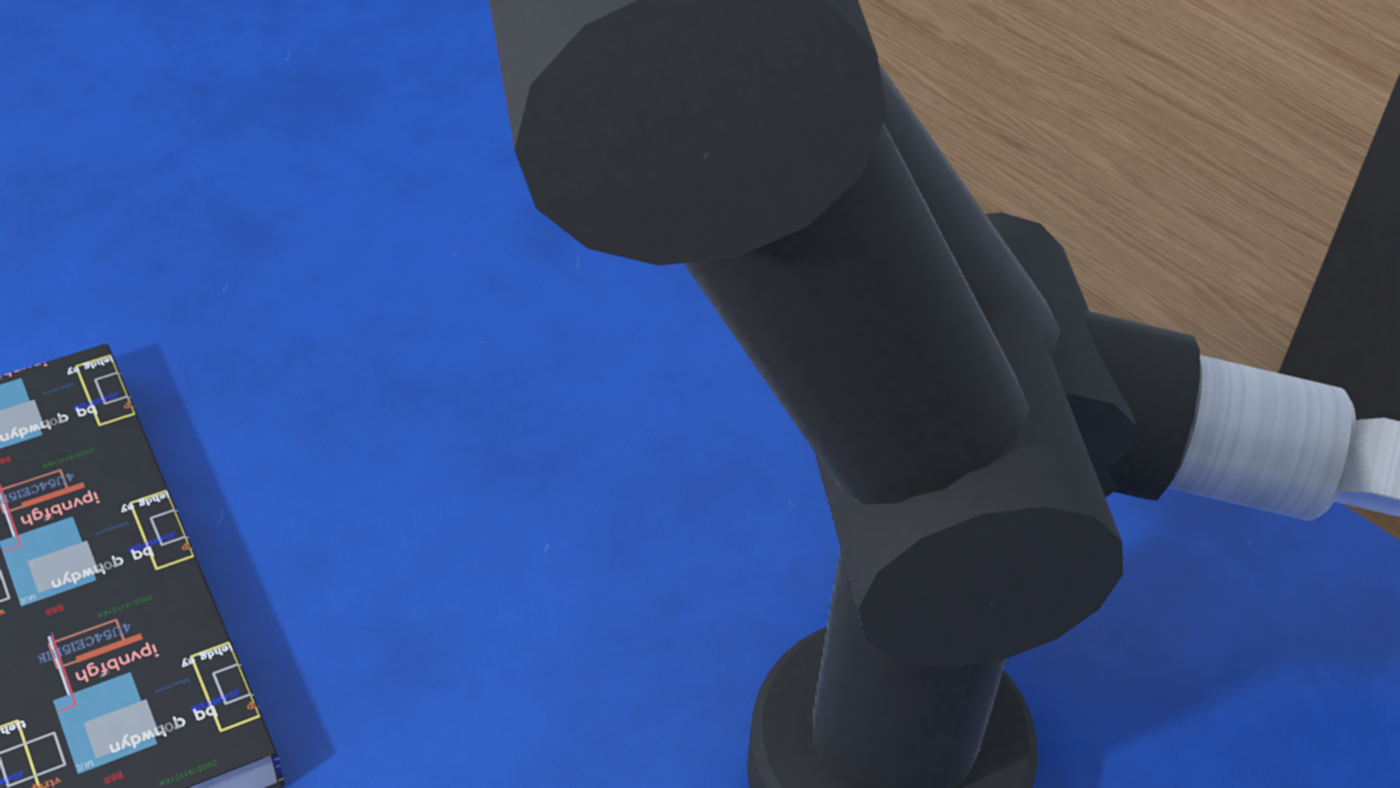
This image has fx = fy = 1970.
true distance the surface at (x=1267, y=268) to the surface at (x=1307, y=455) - 162.4 centimetres
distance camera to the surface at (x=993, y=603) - 61.8 centimetres
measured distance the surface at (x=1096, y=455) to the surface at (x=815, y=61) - 32.8 centimetres
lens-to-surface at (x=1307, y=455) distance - 72.8 centimetres
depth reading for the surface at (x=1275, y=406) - 73.1 centimetres
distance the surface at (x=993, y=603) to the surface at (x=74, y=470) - 42.1 centimetres
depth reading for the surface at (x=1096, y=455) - 72.4 centimetres
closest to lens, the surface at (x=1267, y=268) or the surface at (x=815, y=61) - the surface at (x=815, y=61)
